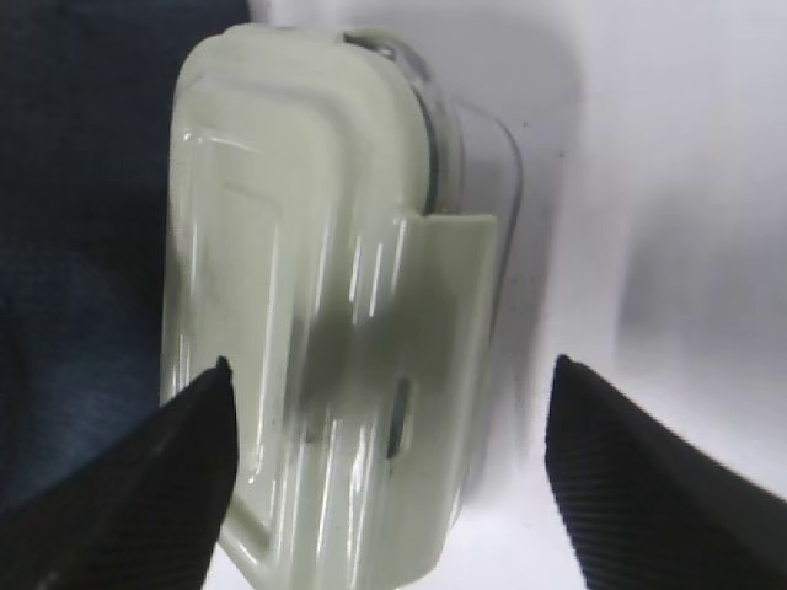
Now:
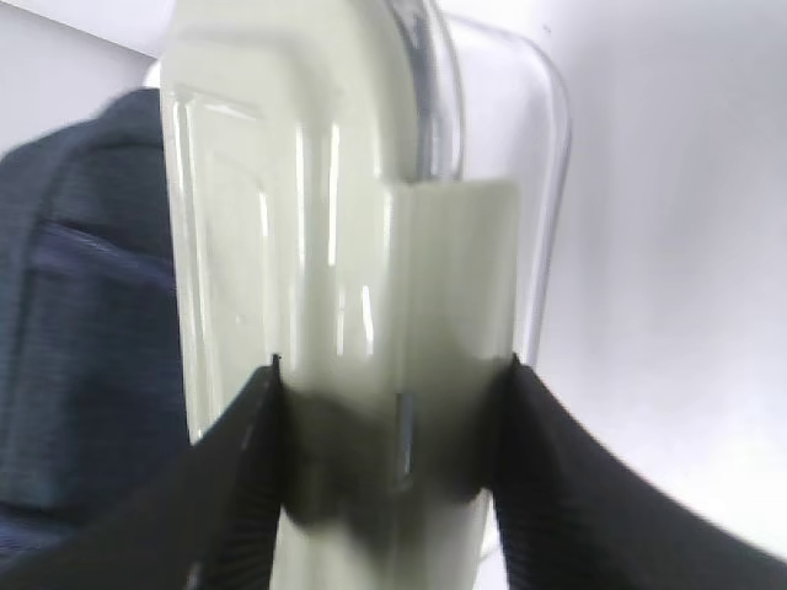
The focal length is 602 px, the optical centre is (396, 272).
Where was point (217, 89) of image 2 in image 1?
moved
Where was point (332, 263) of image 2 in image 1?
moved
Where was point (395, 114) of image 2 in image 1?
moved
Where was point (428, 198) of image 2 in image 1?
moved
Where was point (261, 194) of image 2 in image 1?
moved
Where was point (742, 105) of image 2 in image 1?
out of view
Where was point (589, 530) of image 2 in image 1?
on the gripper
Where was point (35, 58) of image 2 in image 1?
out of view
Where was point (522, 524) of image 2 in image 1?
on the gripper
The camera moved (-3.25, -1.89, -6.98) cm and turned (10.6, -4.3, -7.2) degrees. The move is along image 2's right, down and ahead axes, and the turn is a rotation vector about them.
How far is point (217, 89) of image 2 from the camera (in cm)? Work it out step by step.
In image 1: it moved, so can't triangulate
Estimated depth ≈ 13.1 cm
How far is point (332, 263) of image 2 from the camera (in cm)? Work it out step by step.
In image 1: it moved, so can't triangulate
Estimated depth ≈ 10.3 cm
